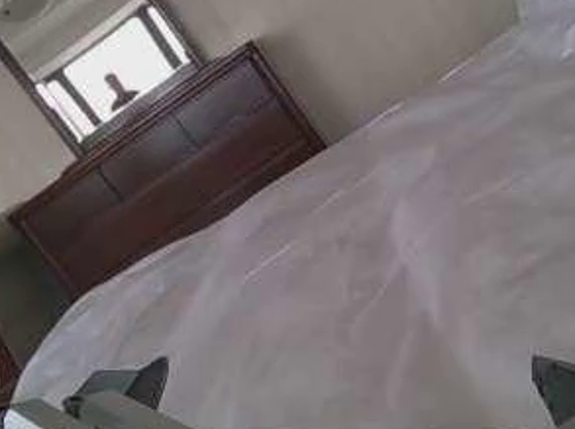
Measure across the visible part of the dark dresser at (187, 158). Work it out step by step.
Physical size ≈ 112.1 cm
Opposite edges: (47, 257), (285, 91)
Size in the image = √((285 - 47)² + (257 - 91)²) = 290 px
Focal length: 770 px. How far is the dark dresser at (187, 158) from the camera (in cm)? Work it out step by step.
Distance from the camera = focal length · physical size / size in the image = 770 · 112.1 / 290 = 297.6 cm
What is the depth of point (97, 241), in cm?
296.6
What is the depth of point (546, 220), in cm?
54.2
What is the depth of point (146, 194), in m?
2.94
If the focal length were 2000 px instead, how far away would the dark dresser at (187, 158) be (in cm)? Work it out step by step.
Distance from the camera = focal length · physical size / size in the image = 2000 · 112.1 / 290 = 773.1 cm
